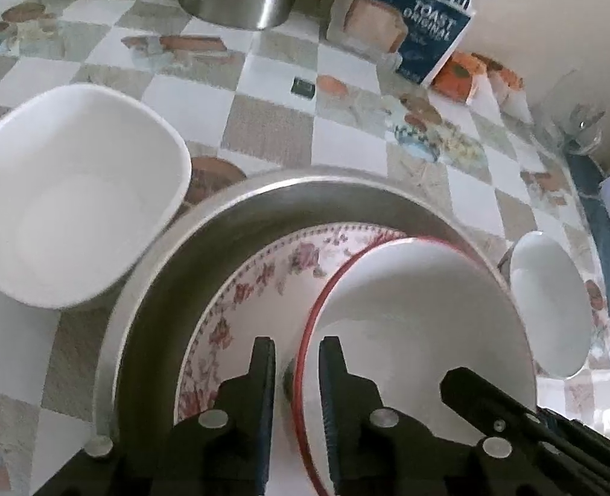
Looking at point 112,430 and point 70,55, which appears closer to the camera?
point 112,430

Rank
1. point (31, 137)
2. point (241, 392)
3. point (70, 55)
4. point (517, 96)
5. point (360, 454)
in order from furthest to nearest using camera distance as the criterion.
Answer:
1. point (517, 96)
2. point (70, 55)
3. point (31, 137)
4. point (241, 392)
5. point (360, 454)

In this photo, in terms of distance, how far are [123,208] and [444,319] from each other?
0.183m

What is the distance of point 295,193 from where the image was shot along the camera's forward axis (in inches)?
6.76

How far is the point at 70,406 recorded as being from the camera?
14.7cm

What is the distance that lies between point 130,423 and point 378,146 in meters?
0.275

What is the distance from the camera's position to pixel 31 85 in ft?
0.692

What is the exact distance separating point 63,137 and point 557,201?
52.0cm

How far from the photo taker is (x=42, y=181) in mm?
176

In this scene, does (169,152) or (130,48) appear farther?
(130,48)

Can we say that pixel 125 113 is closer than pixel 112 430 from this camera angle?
No

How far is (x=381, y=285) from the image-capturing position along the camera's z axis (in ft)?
0.513

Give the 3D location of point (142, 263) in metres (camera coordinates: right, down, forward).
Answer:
(-0.060, 0.006, 0.129)

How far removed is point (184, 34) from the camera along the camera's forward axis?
0.291 meters

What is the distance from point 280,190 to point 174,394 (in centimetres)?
9.9

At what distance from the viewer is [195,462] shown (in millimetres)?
65

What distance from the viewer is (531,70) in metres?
0.450

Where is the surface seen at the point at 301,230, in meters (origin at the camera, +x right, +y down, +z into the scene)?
(-0.001, -0.008, 0.166)

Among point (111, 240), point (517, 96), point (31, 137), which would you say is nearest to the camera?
point (31, 137)

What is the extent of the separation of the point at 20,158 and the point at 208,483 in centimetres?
18.6

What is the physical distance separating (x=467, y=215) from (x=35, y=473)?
368 mm

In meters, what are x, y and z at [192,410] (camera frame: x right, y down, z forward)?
(-0.041, 0.060, 0.123)

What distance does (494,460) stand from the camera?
0.203 ft
